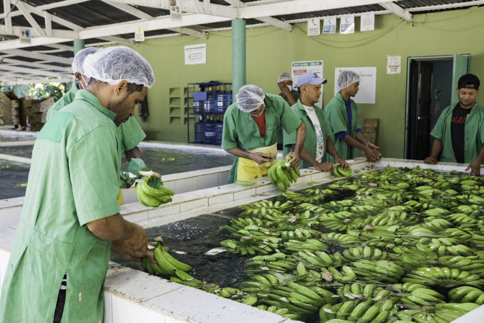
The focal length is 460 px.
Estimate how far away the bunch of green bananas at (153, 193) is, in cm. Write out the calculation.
Endpoints: (135, 192), (173, 192)
Real size ≈ 24.8 cm
Size in pixels = 173 - 135 = 38 px
Depth = focal length · real size / size in pixels = 460 · 24.8 / 38 = 300.2 cm
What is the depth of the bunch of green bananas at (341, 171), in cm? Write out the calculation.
Endpoints: (332, 170), (351, 170)
Real size ≈ 22.9 cm
Size in pixels = 351 - 332 = 19 px
Depth = focal length · real size / size in pixels = 460 · 22.9 / 19 = 554.4 cm
